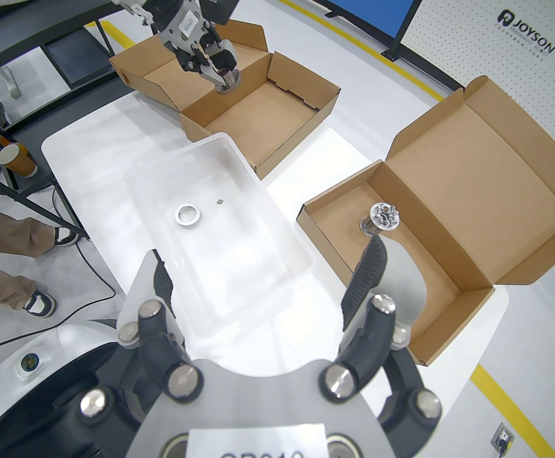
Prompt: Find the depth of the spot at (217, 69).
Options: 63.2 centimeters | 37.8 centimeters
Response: 37.8 centimeters

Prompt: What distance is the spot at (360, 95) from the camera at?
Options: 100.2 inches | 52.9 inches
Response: 52.9 inches

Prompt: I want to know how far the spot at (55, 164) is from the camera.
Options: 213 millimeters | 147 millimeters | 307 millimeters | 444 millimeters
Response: 444 millimeters

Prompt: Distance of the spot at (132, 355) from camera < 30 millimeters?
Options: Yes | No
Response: No

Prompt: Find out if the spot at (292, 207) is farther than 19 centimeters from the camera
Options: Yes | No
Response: Yes

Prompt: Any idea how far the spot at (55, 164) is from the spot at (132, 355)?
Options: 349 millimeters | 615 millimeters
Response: 615 millimeters

